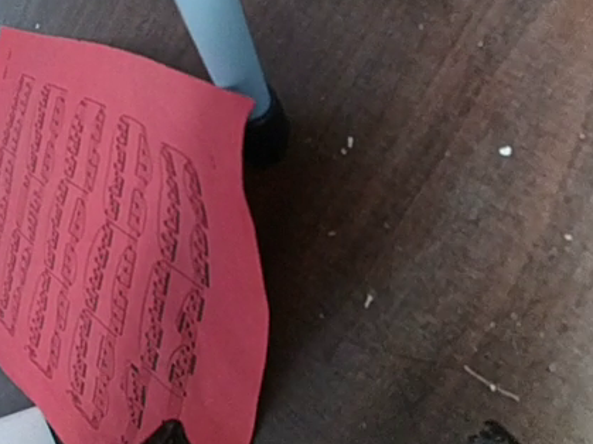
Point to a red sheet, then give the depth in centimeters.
<101, 259>, 21.1 cm
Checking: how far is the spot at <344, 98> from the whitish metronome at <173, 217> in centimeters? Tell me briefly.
I don't see any whitish metronome in this image.
